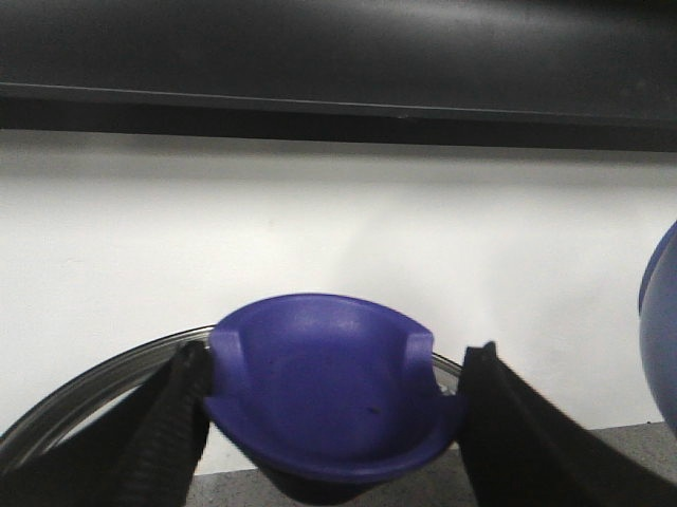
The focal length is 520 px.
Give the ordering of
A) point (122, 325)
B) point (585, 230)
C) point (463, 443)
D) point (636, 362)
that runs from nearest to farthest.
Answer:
point (463, 443)
point (122, 325)
point (585, 230)
point (636, 362)

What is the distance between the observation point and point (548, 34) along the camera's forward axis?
12.23 inches

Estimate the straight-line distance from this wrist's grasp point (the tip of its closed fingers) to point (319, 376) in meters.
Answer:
0.018

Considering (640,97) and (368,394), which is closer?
(368,394)

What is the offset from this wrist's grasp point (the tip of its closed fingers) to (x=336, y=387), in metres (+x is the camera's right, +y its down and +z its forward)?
(0.000, 0.006, 0.016)

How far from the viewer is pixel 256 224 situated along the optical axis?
0.359 m

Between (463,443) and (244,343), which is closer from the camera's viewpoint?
(463,443)

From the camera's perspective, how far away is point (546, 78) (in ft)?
1.014

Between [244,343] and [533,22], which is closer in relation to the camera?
[244,343]

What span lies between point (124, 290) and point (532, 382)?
0.363 metres

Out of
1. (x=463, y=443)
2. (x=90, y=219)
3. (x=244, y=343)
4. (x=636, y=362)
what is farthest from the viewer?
(x=636, y=362)

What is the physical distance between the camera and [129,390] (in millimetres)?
216

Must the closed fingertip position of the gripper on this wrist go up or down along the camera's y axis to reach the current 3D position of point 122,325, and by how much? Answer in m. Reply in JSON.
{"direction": "down", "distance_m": 0.032}

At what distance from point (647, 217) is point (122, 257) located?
1.353 feet

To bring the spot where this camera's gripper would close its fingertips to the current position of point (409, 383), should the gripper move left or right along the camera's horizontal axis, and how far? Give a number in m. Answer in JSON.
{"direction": "right", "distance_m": 0.018}

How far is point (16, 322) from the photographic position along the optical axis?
0.345 metres

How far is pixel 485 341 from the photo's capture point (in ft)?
1.478

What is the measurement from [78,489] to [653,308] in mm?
186

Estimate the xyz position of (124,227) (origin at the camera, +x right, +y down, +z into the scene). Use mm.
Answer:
(-138, -3, 338)

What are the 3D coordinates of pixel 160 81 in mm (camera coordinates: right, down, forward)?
(-88, -74, 258)

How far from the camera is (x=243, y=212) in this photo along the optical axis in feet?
1.162

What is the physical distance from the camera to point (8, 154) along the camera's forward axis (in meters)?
0.307

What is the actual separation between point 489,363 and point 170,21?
0.761 ft

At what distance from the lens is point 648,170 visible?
0.423m

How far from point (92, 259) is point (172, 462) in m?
0.285

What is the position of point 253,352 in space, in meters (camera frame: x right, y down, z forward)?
(-0.022, 0.030, 0.132)

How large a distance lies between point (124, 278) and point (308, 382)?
0.258 meters
